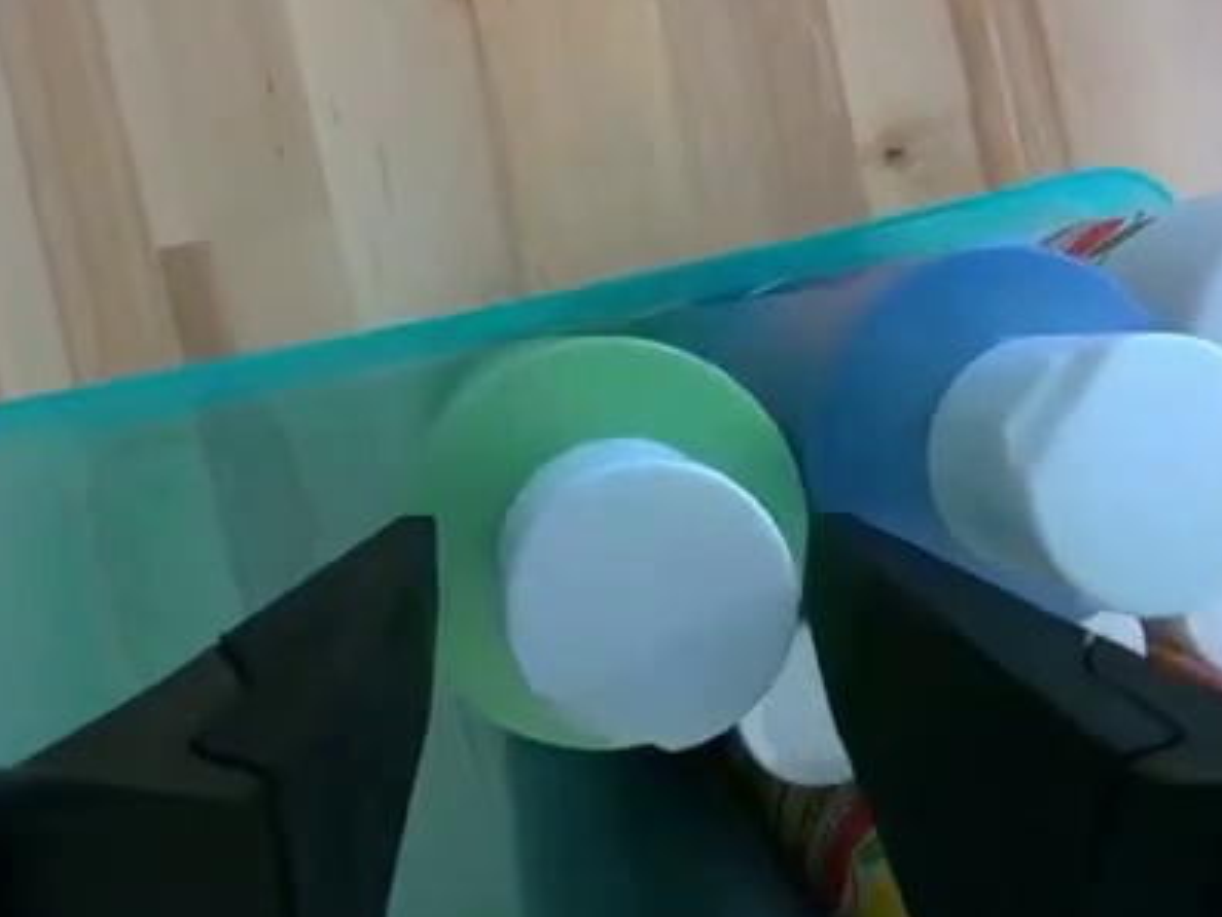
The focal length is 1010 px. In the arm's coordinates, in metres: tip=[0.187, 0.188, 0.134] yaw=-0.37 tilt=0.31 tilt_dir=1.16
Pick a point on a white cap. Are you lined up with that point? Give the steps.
White cap: pixel (649, 560)
Spot straight below the gripper: (647, 566)
Gap right in the picture ≈ -0.003 m
Gap up in the picture ≈ 0.004 m
Picture right, in the arm's axes = (cos(yaw), sin(yaw)) = (cos(-0.37), sin(-0.37)) = (0.932, -0.362)
Picture up, in the arm's axes = (-sin(yaw), cos(yaw)) = (0.362, 0.932)
Move = gap right × picture right + gap up × picture up = -0.003 × (0.932, -0.362) + 0.004 × (0.362, 0.932) = (-0.001, 0.005) m
New position = tip + move = (0.187, 0.188) + (-0.001, 0.005) = (0.186, 0.193) m
Length of the move = √((-0.001)² + 0.005²) = 0.005 m
Lined up (within 0.02 m)? 0.005 < 0.02, so yes
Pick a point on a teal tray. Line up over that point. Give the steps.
Teal tray: pixel (106, 510)
Spot straight below the gripper: (647, 566)
Gap right in the picture ≈ -0.117 m
Gap up in the picture ≈ -0.016 m, after correcting for the viewing angle (in raw pixels, the point is above the landing spot)
Picture right, in the arm's axes = (cos(yaw), sin(yaw)) = (cos(-0.37), sin(-0.37)) = (0.932, -0.362)
Picture up, in the arm's axes = (-sin(yaw), cos(yaw)) = (0.362, 0.932)
Move = gap right × picture right + gap up × picture up = -0.117 × (0.932, -0.362) + (-0.016) × (0.362, 0.932) = (-0.115, 0.027) m
New position = tip + move = (0.187, 0.188) + (-0.115, 0.027) = (0.072, 0.215) m
Length of the move = √((-0.115)² + 0.027²) = 0.118 m
Lined up to begin with (within 0.02 m)? 0.118 ≥ 0.02, so no
